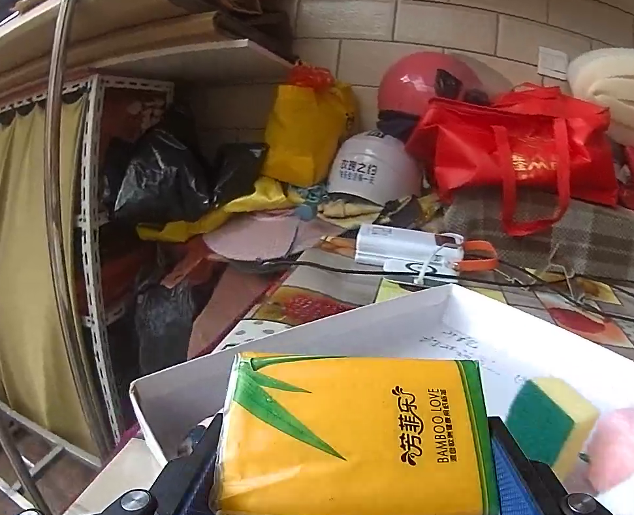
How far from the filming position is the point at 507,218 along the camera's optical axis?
675 millimetres

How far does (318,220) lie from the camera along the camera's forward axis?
2.656 feet

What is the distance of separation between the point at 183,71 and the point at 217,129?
0.263m

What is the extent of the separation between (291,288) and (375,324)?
145 millimetres

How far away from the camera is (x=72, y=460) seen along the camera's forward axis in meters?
0.870

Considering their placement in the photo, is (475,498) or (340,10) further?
(340,10)

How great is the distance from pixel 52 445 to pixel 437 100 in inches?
52.18

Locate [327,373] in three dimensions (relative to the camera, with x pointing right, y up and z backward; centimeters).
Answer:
(0.3, -3.1, -10.6)

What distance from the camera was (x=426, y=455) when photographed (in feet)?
0.283

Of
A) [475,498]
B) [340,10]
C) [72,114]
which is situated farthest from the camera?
[340,10]

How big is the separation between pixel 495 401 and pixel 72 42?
93.4 centimetres

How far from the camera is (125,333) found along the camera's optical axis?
0.965m

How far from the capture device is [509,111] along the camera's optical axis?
0.669m

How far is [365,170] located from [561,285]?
1.537ft

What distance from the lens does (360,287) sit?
18.21 inches

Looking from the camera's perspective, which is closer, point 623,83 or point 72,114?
point 623,83

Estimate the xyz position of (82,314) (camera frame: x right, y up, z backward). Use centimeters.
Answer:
(-57.3, -11.3, -85.5)

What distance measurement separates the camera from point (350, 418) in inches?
3.73

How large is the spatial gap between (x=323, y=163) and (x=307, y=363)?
80.7 centimetres

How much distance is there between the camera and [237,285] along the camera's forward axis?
33.57 inches

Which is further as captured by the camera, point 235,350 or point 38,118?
point 38,118

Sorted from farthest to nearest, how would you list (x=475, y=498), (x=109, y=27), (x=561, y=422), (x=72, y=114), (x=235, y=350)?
(x=72, y=114)
(x=109, y=27)
(x=235, y=350)
(x=561, y=422)
(x=475, y=498)

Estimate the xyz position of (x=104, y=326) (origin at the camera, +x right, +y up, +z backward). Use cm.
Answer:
(-52.6, -14.9, -88.4)
